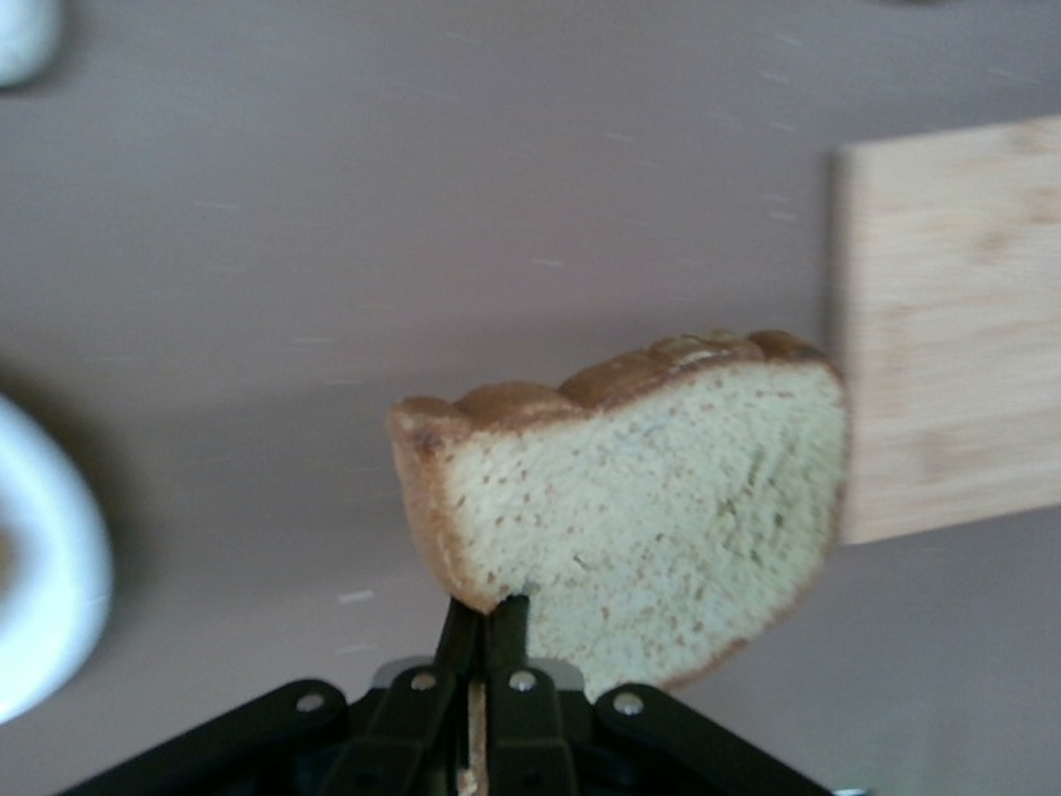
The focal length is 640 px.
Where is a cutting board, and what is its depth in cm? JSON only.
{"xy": [949, 216], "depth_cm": 34.5}
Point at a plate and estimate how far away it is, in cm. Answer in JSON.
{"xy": [57, 584], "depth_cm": 32.0}
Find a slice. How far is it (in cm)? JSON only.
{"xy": [654, 496], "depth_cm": 16.3}
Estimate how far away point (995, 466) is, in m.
0.399
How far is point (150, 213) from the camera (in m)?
0.303
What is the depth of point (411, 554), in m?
0.377
